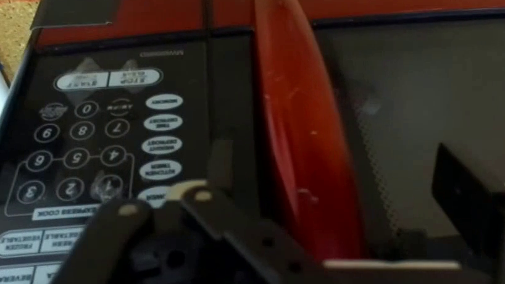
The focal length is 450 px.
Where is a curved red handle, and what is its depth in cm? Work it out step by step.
Position in the image: (301, 112)
Edges: (265, 126), (338, 112)
Size in the image = √((338 - 265)² + (126 - 112)²) = 74 px
Real size ≈ 2.6 cm
Distance from the camera = focal length · real size / size in the image = 450 · 2.6 / 74 = 15.8 cm
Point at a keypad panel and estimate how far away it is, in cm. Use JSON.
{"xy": [107, 149], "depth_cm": 19.6}
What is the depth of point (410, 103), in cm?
21.9
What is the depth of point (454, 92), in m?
0.224
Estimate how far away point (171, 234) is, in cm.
11.3
